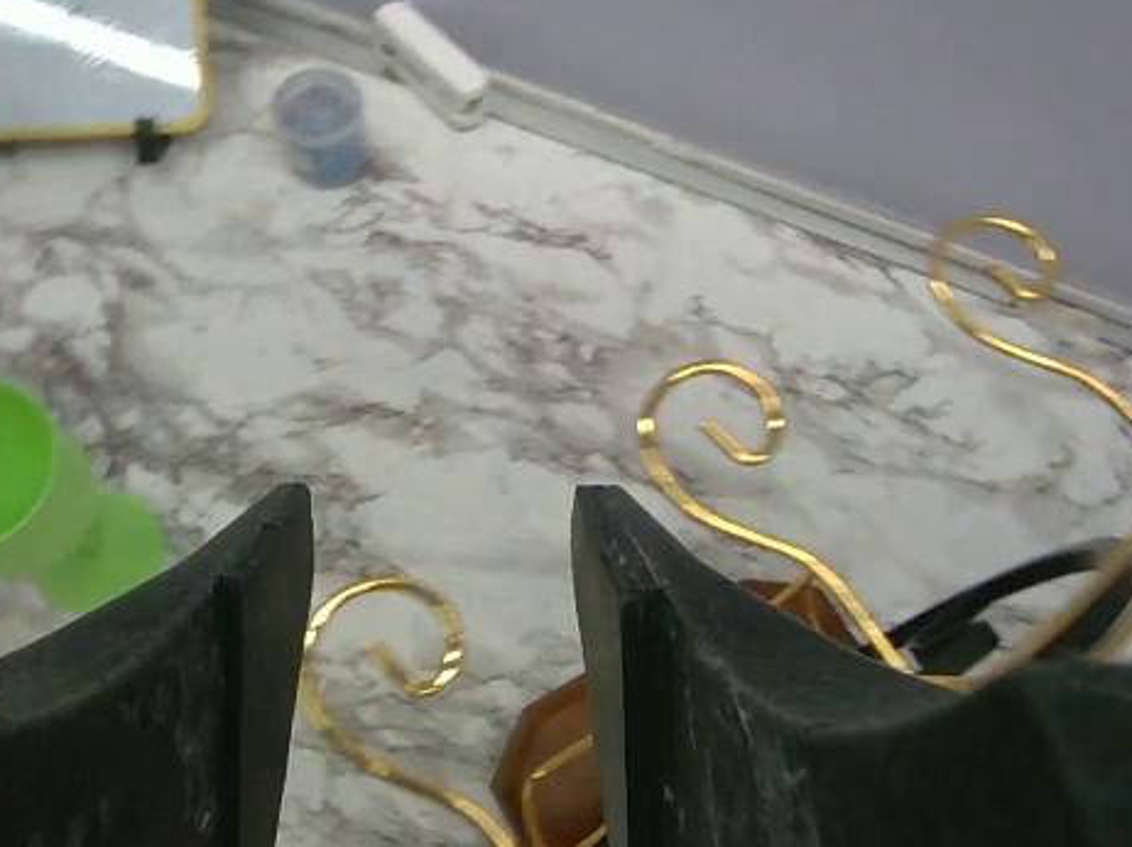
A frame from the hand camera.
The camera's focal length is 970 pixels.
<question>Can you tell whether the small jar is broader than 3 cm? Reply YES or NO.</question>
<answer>YES</answer>
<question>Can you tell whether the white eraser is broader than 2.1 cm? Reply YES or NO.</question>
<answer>YES</answer>
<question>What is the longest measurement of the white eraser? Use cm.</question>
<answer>10.3</answer>
